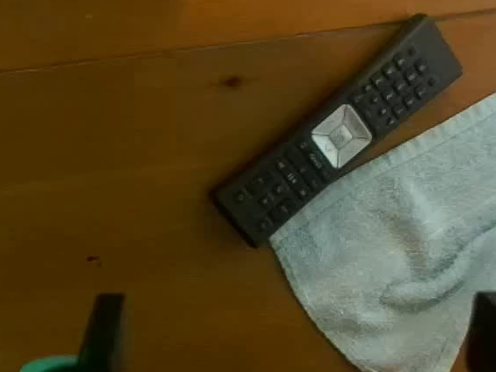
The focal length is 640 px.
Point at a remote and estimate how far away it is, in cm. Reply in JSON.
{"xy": [415, 68], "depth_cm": 43.1}
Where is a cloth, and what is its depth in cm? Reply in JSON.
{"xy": [442, 223], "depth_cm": 48.8}
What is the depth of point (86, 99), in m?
0.43
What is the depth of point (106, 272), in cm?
46.1
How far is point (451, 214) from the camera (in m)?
0.49
